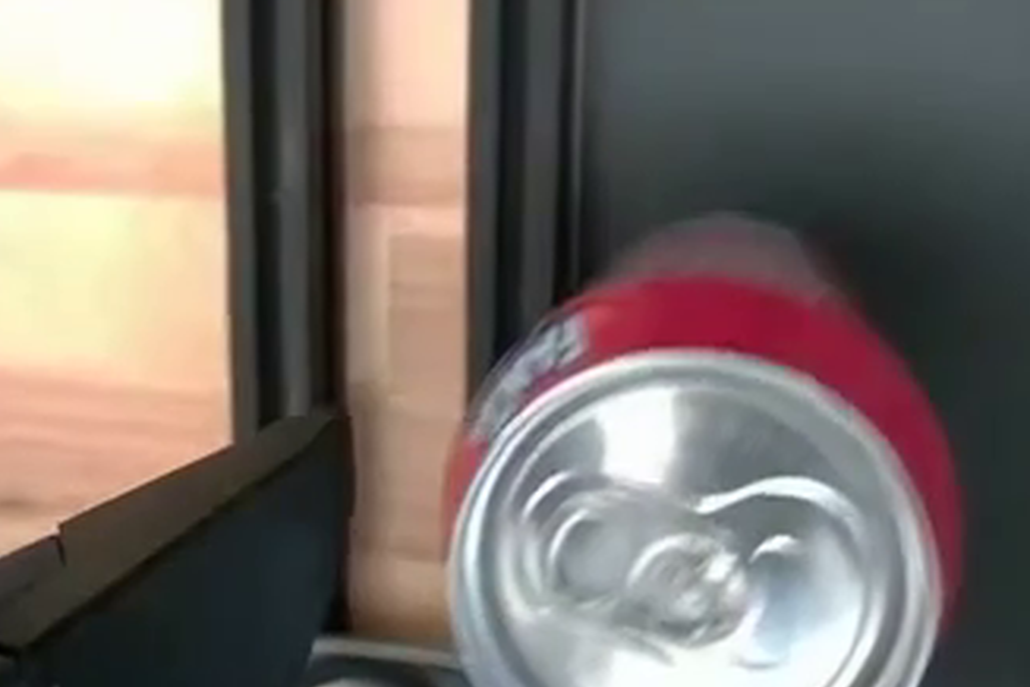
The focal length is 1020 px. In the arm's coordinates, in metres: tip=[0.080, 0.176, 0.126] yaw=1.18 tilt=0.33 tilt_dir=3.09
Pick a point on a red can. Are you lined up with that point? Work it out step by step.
Red can: at (710, 512)
Going straight down, the gripper lands at: (718, 461)
Offset right in the image ≈ -0.001 m
Offset up in the image ≈ -0.006 m
Image right, in the arm's axes = (cos(yaw), sin(yaw)) = (cos(1.18), sin(1.18)) = (0.381, 0.925)
Image up, in the arm's axes = (-sin(yaw), cos(yaw)) = (-0.925, 0.381)
Move = offset right * image right + offset up * image up = -0.001 * (0.381, 0.925) + (-0.006) * (-0.925, 0.381) = (0.005, -0.003) m
Target = tip + move = (0.080, 0.176) + (0.005, -0.003) = (0.085, 0.173) m
Distance to move = sqrt(0.005^2 + (-0.003)^2) = 0.006 m
Lined up (within 0.02 m)? 0.006 < 0.02, so yes
